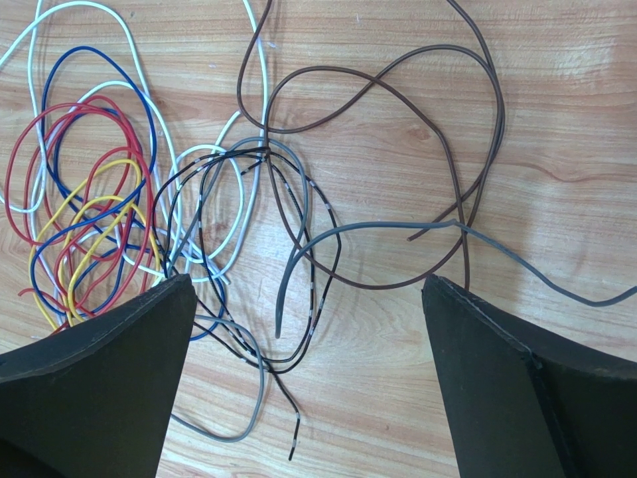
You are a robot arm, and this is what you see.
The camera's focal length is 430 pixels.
Looking at this photo, what's the depth of pixel x=632, y=215?
16.4 cm
Looking at this photo, what's the depth of pixel x=579, y=271?
17.1 cm
Looking at this photo, what's the depth of pixel x=524, y=289?
17.8 cm
Looking at this photo, what's the depth of pixel x=273, y=207?
20.8 cm
Looking at this photo, what's the depth of pixel x=9, y=239?
26.3 cm
Looking at this photo, what's the depth of pixel x=610, y=339?
17.0 cm
Report the point-to-point distance between pixel x=524, y=289 and pixel x=632, y=215.
4.8 cm
